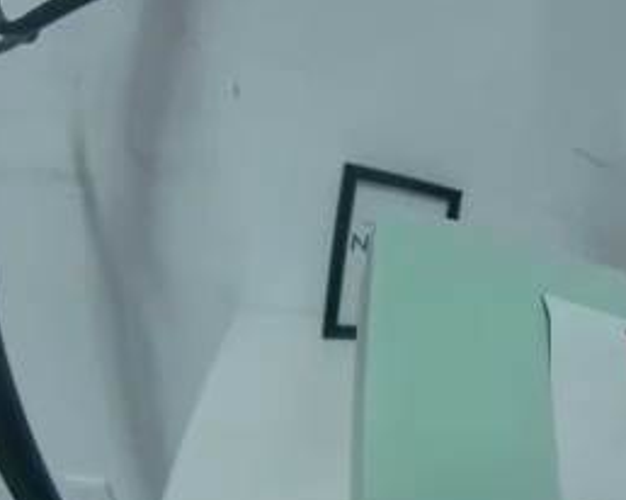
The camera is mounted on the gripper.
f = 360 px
Tell me the distance between the point at <234, 74> and the point at <132, 394>. Answer in cm. Digits only. 44.3
Work out how far the point at <231, 139> is from the camera's viewpoint. Answer in cm. Digits only. 45.2
what depth is the point at <205, 343> at
Answer in cm. Digits only. 51.4
Camera distance of the point at <377, 464>? Answer in cm. Digits only. 8.5
Which is the closer of the two, the point at <132, 394> or the point at <234, 74>? point at <234, 74>
Could you work out the distance between the point at <243, 30> and the point at <205, 343>? Answer in cm. Digits only. 37.9
Using depth, how far is the point at <377, 464> from the point at <413, 54>? Answer in cm. Digits only. 45.0
What is the distance between the camera and the point at <243, 30>? Answer in cm. Digits only. 42.1
